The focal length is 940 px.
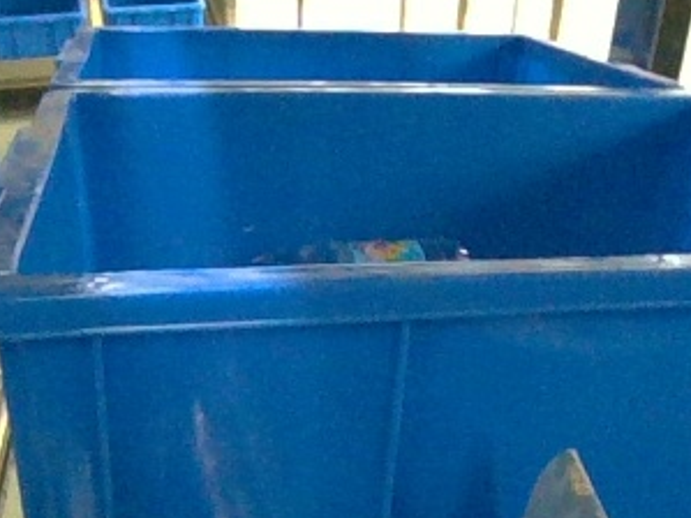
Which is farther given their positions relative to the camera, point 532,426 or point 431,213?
point 431,213

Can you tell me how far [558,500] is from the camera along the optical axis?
0.807 feet

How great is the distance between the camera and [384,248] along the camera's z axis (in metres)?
0.647

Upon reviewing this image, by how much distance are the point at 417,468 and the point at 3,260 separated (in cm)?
15.9

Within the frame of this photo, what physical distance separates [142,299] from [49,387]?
0.044 meters

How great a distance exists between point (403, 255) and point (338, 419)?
0.329 meters

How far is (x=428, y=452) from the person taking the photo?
0.331 metres

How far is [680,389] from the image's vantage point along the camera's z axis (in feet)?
1.139

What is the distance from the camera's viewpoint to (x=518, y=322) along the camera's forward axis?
318mm

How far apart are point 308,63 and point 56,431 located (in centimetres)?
67.4

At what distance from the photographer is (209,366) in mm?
298

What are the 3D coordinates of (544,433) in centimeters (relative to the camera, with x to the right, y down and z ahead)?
(7.3, 6.4, 34.0)

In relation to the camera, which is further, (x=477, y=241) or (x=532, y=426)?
(x=477, y=241)

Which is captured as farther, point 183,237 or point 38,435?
point 183,237

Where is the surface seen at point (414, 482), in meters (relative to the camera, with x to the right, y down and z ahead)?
(0.025, 0.082, 0.336)

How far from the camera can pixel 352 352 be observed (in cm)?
30.8

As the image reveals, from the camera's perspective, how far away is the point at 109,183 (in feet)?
1.979

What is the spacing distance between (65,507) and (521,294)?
6.72 inches

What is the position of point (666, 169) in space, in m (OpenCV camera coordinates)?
(0.238, -0.065, 0.705)

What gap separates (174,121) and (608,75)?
1.304 feet

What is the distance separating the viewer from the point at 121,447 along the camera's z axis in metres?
0.304
